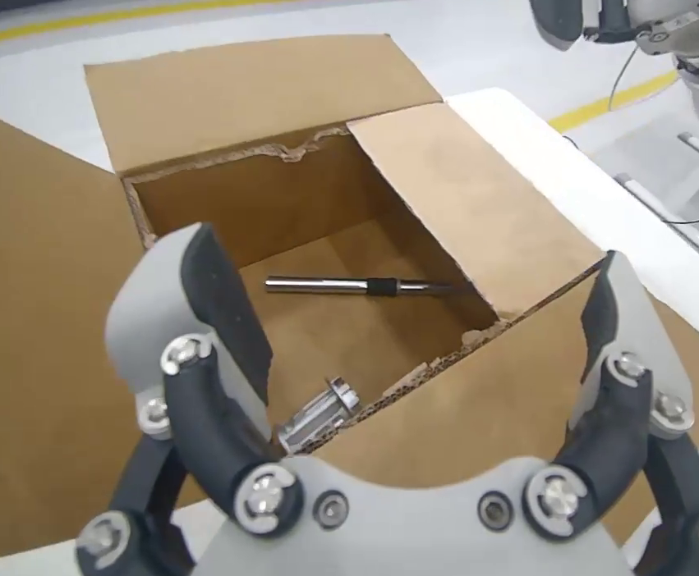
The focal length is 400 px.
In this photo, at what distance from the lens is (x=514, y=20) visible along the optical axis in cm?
232.6

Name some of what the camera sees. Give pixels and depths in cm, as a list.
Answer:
- small metal fitting [321, 413]: 34.5 cm
- metal rod [346, 285]: 44.0 cm

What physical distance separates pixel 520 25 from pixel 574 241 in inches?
109.67

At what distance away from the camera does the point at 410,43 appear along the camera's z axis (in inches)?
77.99

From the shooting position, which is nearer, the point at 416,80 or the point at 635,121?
the point at 416,80

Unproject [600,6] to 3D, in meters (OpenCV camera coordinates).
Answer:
(0.157, -0.178, 0.203)

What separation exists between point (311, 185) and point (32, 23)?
218.7 centimetres

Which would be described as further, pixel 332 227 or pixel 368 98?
pixel 332 227

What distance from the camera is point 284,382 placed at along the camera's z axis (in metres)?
0.39

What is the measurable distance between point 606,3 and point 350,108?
0.23m

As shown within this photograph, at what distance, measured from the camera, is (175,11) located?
188.5 centimetres

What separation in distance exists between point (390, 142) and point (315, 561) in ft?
1.10

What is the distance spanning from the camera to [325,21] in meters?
1.99

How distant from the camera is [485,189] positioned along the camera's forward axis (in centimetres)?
32.3

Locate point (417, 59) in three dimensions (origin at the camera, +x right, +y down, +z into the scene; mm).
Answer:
(344, -1200, 1897)

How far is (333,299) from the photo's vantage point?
44.1 centimetres

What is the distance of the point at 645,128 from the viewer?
179.3 cm

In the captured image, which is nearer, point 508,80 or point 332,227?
point 332,227
